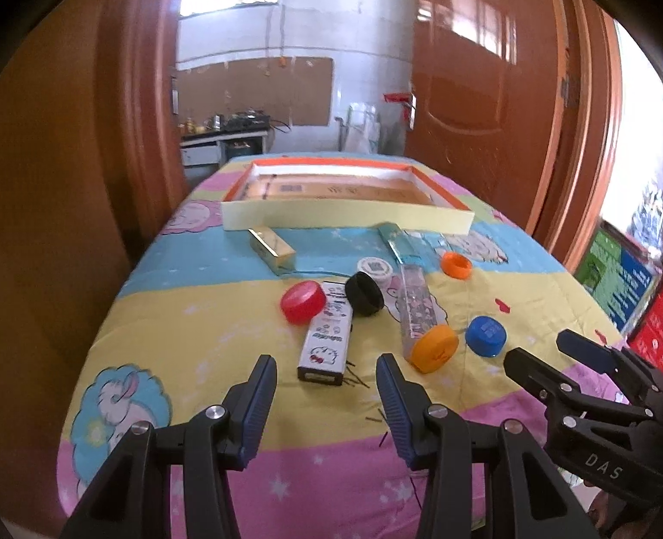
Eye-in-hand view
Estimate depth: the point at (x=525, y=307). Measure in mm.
197 millimetres from the camera.
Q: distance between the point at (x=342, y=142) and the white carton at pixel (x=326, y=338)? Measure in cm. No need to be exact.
approx 232 centimetres
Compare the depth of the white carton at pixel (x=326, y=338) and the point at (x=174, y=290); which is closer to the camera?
The nearer one is the white carton at pixel (x=326, y=338).
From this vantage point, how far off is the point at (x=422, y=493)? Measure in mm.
Estimated at 83 millimetres.
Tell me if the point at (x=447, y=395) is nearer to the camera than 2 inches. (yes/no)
no
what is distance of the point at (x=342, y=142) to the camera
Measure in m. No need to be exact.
Somewhere near 2.15 metres.
